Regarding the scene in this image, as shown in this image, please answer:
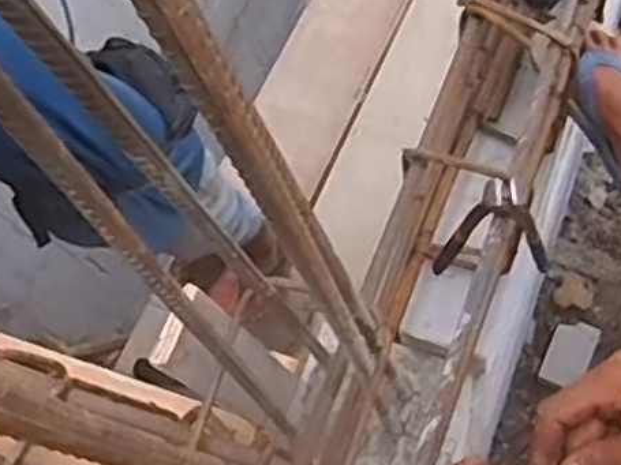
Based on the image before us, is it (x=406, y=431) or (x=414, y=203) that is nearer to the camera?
(x=414, y=203)

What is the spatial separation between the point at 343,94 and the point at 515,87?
1.874 m

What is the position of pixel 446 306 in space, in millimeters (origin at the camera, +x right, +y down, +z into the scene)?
(144, 78, 896)

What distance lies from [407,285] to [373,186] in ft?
6.219

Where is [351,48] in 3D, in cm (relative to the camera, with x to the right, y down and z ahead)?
(13.7, -60.1, 282.0)

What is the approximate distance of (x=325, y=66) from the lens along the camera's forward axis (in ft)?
9.185

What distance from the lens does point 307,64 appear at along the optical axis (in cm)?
277.2

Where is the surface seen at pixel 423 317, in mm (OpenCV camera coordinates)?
(119, 89, 895)

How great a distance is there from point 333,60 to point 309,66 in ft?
0.298

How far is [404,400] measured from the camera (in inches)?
33.82

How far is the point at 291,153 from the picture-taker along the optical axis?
2.719 m

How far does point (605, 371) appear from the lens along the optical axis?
0.461 m

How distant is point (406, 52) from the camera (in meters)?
2.793

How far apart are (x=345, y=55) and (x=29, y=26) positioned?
255.5 cm

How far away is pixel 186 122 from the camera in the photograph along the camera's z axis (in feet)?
4.223

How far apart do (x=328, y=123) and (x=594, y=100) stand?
75.01 inches

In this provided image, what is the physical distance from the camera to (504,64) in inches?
36.08

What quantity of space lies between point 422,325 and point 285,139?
1.864 meters

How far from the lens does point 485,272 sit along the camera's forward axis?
0.650m
